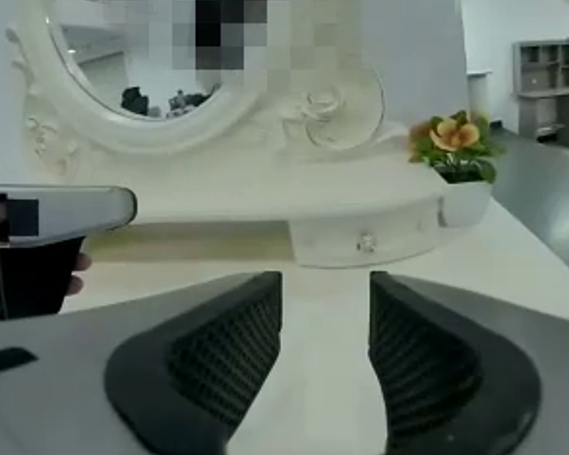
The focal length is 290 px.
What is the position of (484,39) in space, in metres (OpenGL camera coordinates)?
(2.059, 1.792, -2.122)

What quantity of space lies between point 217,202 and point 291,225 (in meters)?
0.09

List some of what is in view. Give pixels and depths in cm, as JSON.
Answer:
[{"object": "small drawer", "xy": [366, 237], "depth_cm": 31.3}]

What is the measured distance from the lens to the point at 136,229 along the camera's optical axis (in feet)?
1.69

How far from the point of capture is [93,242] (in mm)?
511

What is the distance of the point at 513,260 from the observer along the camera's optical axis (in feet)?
0.92

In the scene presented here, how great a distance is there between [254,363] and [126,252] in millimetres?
434

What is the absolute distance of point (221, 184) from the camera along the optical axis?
1.338 feet

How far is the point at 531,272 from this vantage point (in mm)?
259

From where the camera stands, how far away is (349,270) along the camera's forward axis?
345 mm

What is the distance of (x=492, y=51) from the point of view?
7.104ft

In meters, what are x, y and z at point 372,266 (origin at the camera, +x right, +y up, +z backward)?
(0.099, -0.047, -0.339)

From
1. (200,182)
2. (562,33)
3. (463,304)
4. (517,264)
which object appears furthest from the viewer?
(562,33)

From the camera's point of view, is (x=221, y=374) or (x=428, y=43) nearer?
(x=221, y=374)

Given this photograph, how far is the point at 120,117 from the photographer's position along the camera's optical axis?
16.42 inches

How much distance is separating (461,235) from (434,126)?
0.14 metres

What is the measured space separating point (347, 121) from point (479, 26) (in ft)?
10.21

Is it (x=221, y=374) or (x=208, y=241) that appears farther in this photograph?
(x=208, y=241)
